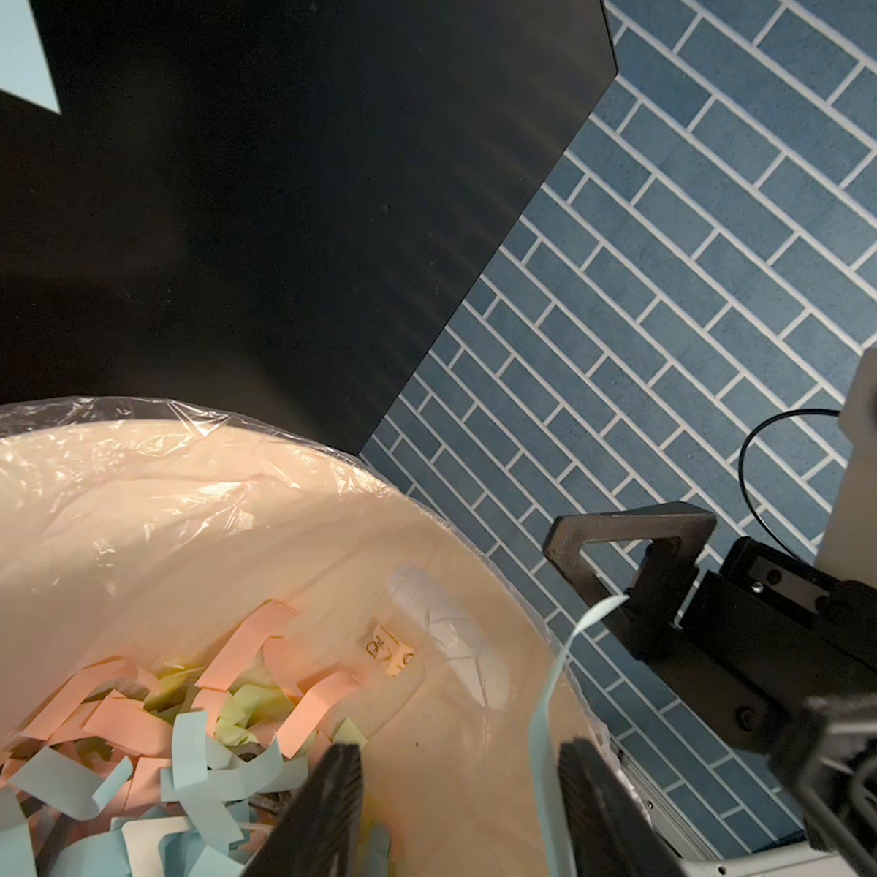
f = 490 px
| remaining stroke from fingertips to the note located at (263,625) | 132 mm |
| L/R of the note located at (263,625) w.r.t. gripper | Left |
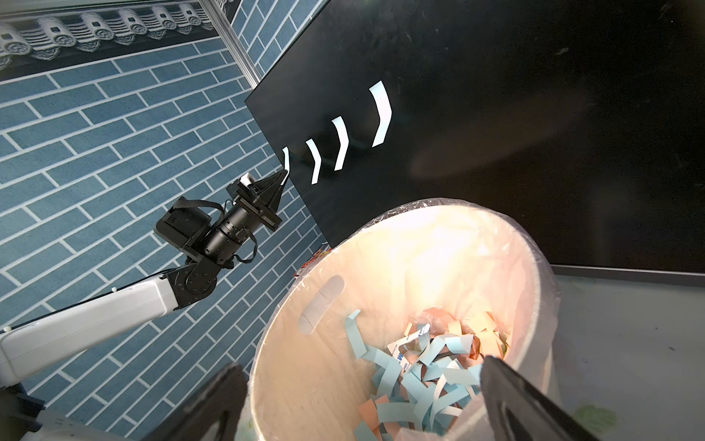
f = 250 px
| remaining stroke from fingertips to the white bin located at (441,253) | 215 mm |
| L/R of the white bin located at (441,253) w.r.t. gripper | Right |
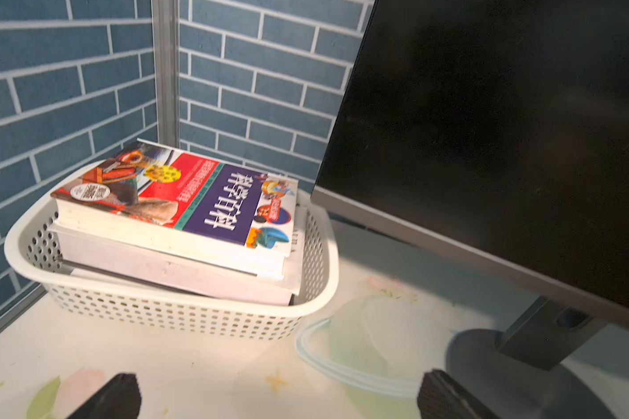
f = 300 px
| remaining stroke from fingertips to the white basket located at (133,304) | 171 mm |
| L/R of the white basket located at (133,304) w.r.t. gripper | Left |
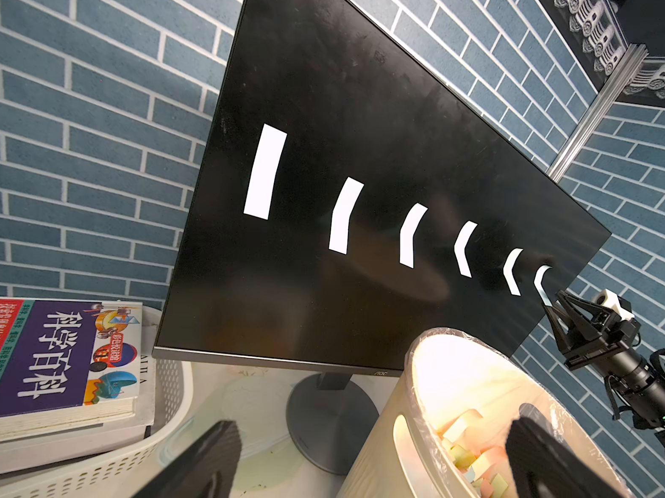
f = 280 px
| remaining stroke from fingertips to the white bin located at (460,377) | 238 mm |
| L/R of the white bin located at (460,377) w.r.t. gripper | Right |
